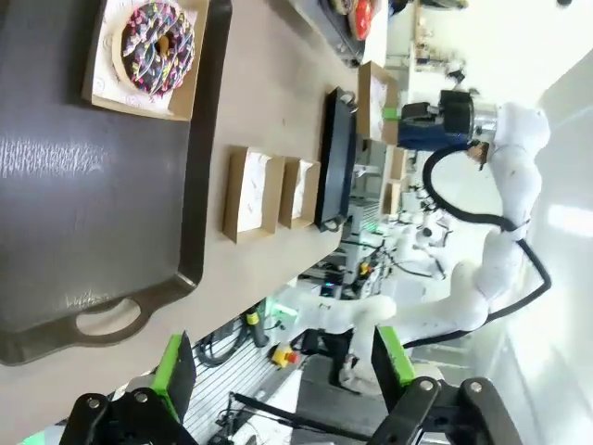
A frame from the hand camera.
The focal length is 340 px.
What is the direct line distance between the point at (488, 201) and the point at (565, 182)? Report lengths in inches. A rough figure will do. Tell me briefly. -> The real-world distance between the point at (488, 201) and the point at (565, 182) is approximately 61 inches.
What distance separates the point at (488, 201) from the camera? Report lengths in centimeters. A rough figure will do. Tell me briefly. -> The z-distance from the camera to the point at (488, 201) is 413 centimeters.
